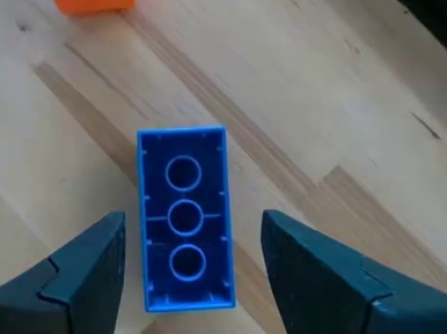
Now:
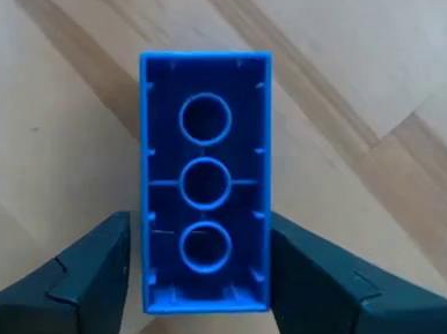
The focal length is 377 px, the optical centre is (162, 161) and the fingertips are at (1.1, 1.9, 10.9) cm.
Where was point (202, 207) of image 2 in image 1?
[184, 234]
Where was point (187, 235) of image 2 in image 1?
[174, 254]
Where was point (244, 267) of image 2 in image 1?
[216, 276]
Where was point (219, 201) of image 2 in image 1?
[196, 230]
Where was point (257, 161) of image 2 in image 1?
[220, 200]
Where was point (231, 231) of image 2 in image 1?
[205, 251]
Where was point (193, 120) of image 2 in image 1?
[175, 174]
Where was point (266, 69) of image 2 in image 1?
[223, 138]
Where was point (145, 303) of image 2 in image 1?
[146, 304]
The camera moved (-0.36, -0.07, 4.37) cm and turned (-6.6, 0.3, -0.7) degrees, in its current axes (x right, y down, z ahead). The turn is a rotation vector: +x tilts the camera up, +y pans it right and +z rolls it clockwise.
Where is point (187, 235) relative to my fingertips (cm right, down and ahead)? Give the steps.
In image 1: (174, 254)
Lens distortion: small
Without the rotation = (174, 254) rotated by (6.6, -0.3, 0.7) degrees = (171, 209)
Shift in y = 209 − 235 = -26 px
Pixels from centre = 209 − 161 = 48 px
Depth = (focal length × move down − pixels from centre × move ahead) / shift = (377 × (-0.07) − 48 × 4.37) / (-26) = (-26.39 − 209.76) / (-26) = -236.15 / (-26) = 9.1 cm
Right of the camera = (x − centre x) × depth / focal length = (187 − 162) × 9.1 / 377 = 0.6 cm
Down from the camera = (y − centre y) × depth / focal length = (235 − 161) × 9.1 / 377 = 1.8 cm
Offset = (right, down, depth) − fingertips = (0.6, 1.8, 9.1) − (1.1, 1.9, 10.9) = (-0.5, -0.1, -1.8) cm
If I closed now, would that point be between the fingertips? yes
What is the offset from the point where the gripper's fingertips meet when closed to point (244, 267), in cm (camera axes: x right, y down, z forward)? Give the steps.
In image 1: (216, 276)
Lens distortion: small
Without the rotation = (216, 276) rotated by (6.6, -0.3, 0.7) degrees = (211, 230)
Shift in y = 230 − 267 = -37 px
Pixels from centre = 230 − 161 = 69 px
Depth = (focal length × move down − pixels from centre × move ahead) / shift = (377 × (-0.07) − 69 × 4.37) / (-37) = (-26.39 − 301.53) / (-37) = -327.92 / (-37) = 8.9 cm
Right of the camera = (x − centre x) × depth / focal length = (244 − 162) × 8.9 / 377 = 1.9 cm
Down from the camera = (y − centre y) × depth / focal length = (267 − 161) × 8.9 / 377 = 2.5 cm
Offset = (right, down, depth) − fingertips = (1.9, 2.5, 8.9) − (1.1, 1.9, 10.9) = (0.8, 0.6, -2.0) cm
If I closed now, would that point be between the fingertips? yes
